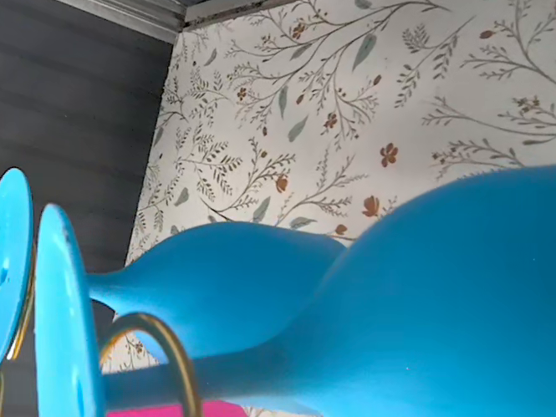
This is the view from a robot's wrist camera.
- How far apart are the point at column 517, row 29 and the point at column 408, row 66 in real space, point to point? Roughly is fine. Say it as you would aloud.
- Eight centimetres.
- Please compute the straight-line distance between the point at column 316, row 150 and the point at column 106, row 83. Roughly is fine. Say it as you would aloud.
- Thirty-nine centimetres.
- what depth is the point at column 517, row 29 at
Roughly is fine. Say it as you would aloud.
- Forty-two centimetres.
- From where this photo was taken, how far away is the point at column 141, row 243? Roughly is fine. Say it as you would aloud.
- Seventy-five centimetres.
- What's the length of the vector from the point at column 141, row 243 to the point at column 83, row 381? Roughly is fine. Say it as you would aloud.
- Sixty-eight centimetres.
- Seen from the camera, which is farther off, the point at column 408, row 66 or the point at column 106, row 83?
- The point at column 106, row 83.
